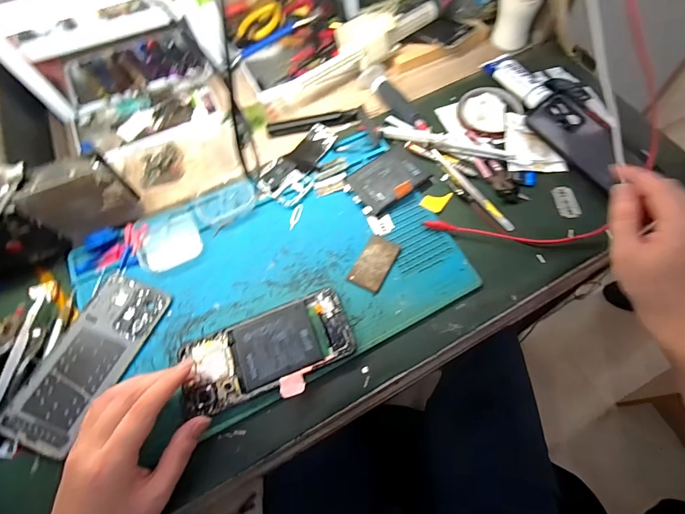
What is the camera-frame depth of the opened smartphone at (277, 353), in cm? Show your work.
Edge pixels: (183, 392), (350, 324)
True span across the line of sight ≈ 17.1 cm
Span in the image = √((350 − 183)² + (392 − 324)²) = 180 px
Focal length ≈ 380 px
Distance = focal length × true span ÷ span in the image = 380 × 17.1 ÷ 180 = 36.1 cm
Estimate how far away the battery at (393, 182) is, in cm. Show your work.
Edge pixels: (359, 200), (414, 160)
True span across the line of sight ≈ 8.2 cm
Span in the image = √((414 − 359)² + (200 − 160)²) = 68 px
Distance = focal length × true span ÷ span in the image = 380 × 8.2 ÷ 68 = 45.8 cm
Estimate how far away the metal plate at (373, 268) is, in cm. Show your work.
Edge pixels: (386, 240), (360, 288)
True span across the line of sight ≈ 5.9 cm
Span in the image = √((386 − 360)² + (288 − 240)²) = 55 px
Distance = focal length × true span ÷ span in the image = 380 × 5.9 ÷ 55 = 40.8 cm
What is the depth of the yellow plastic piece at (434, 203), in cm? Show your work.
Edge pixels: (419, 202), (452, 198)
True span across the line of sight ≈ 3.9 cm
Span in the image = √((452 − 419)² + (202 − 198)²) = 33 px
Distance = focal length × true span ÷ span in the image = 380 × 3.9 ÷ 33 = 44.9 cm
